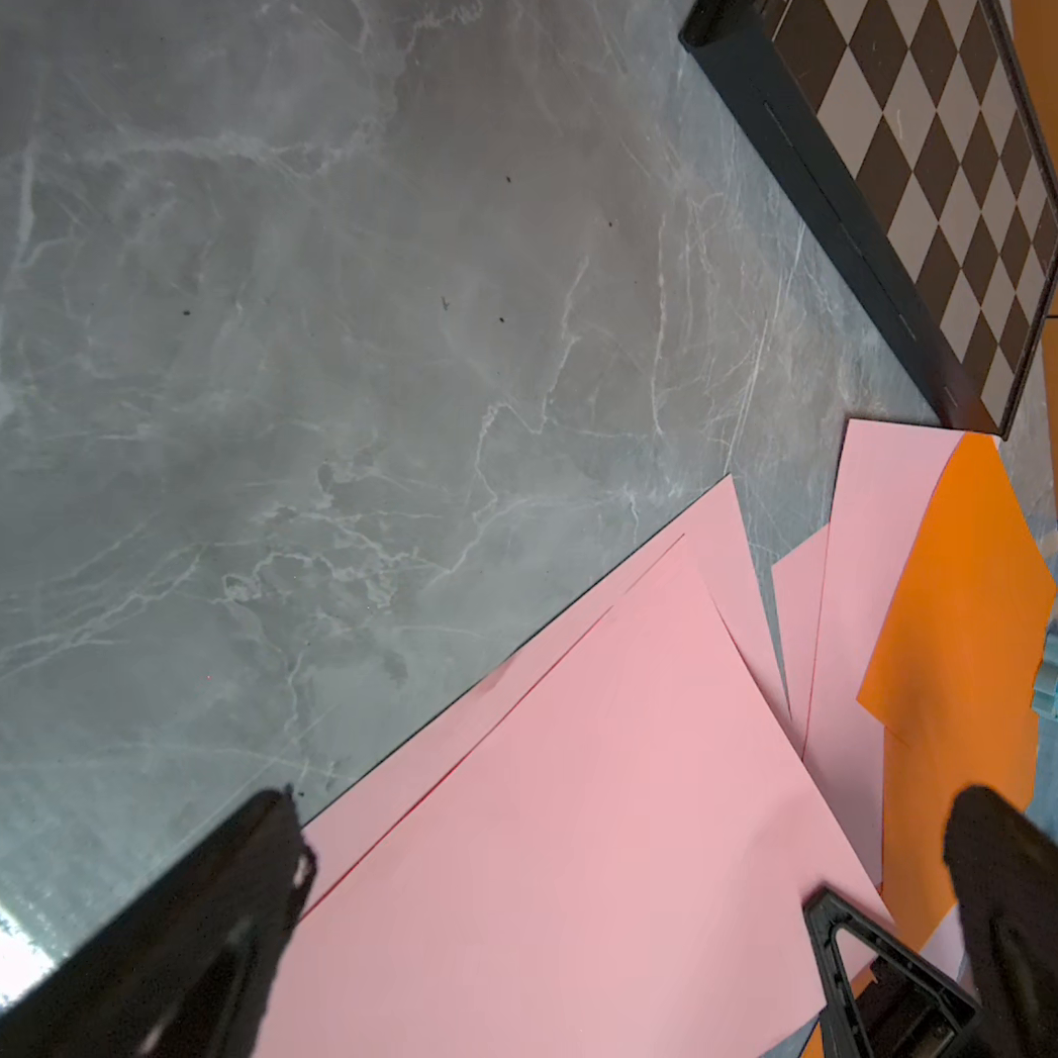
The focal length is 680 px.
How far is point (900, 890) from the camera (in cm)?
49.5
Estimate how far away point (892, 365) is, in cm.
40.6
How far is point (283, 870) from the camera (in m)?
0.089
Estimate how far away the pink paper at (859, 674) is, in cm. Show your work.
Physical size ~ 22.7 cm
Edge pixels: (834, 813), (904, 425)
Size in the image = sqrt((904 - 834)**2 + (813 - 425)**2) = 394 px
Depth = focal length * physical size / size in the image = 680 * 22.7 / 394 = 39.2 cm
